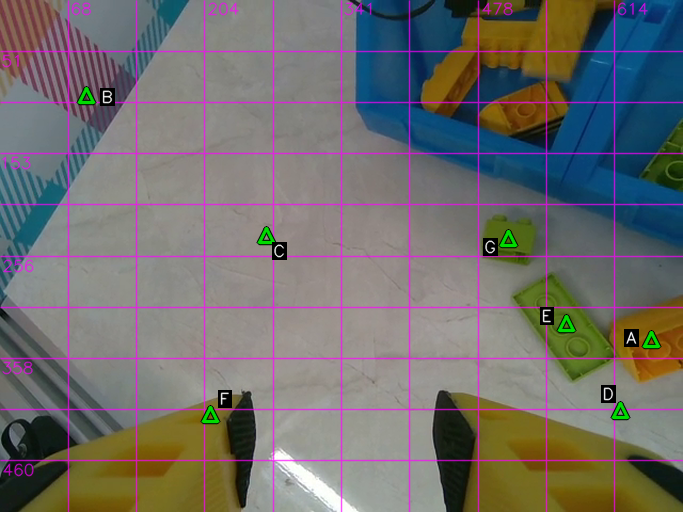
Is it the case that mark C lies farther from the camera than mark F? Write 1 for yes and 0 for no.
1

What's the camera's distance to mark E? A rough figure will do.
266 millimetres

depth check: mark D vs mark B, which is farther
Mark B

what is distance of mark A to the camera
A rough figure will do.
232 millimetres

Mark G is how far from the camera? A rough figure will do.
272 millimetres

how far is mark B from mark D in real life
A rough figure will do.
629 millimetres

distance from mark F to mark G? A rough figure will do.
240 millimetres

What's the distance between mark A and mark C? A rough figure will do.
285 millimetres

